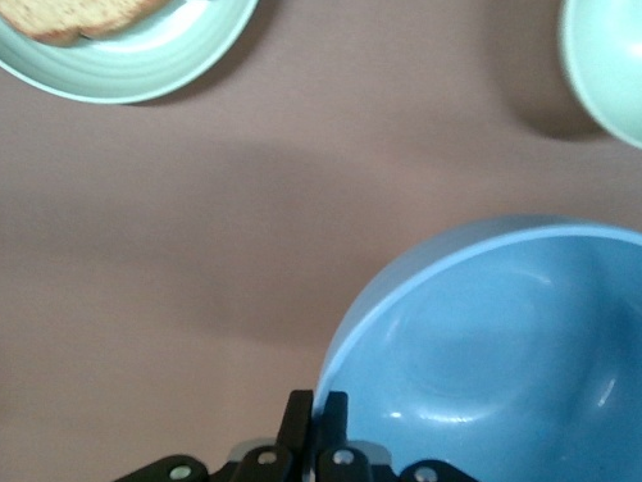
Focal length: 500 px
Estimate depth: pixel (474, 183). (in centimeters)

Approximately 31.0cm.

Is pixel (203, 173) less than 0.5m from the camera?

yep

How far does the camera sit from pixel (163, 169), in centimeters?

It's 32.7cm away.

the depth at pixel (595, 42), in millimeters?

I'd say 268mm.

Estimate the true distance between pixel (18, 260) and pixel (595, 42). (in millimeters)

Looks like 394mm.

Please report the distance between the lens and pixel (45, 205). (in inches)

Estimated at 13.5in.

